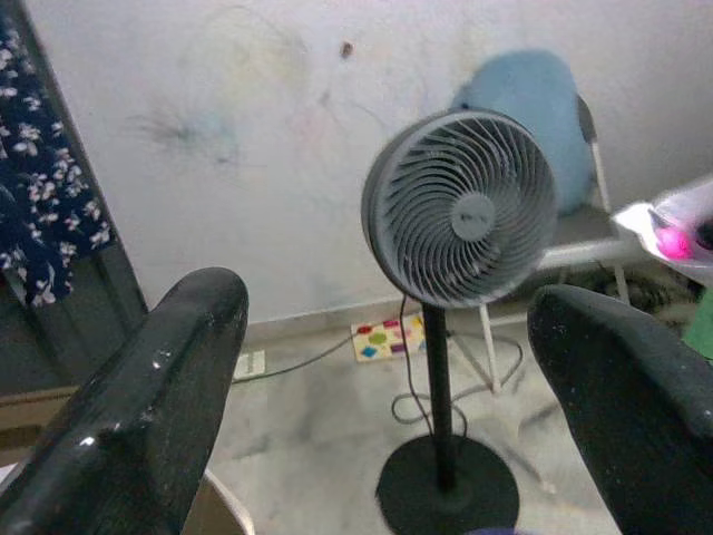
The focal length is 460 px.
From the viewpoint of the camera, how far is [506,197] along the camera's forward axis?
605mm

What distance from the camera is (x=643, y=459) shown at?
0.215 feet

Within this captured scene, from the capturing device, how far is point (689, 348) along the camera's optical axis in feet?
0.225

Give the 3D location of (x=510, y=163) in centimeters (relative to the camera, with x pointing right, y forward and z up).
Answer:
(19.7, 59.2, 13.8)

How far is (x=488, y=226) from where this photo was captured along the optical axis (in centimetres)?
59.9

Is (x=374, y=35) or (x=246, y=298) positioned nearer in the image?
(x=246, y=298)

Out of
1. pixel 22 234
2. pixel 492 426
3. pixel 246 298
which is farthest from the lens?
pixel 492 426

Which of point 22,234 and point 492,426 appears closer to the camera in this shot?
point 22,234

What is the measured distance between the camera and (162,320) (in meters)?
0.071

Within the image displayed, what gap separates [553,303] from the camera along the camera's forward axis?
95 mm

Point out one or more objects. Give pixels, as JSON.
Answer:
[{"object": "scuffed wall", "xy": [255, 134]}]

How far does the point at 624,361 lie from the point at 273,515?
1.028m

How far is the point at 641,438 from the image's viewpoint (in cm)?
6.6

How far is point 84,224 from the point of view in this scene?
3.264 ft

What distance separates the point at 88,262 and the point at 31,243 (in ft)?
1.236

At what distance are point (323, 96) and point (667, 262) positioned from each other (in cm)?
109.3

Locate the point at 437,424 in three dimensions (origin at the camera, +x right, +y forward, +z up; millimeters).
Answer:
(145, 852, -293)

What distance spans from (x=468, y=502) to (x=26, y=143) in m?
1.140
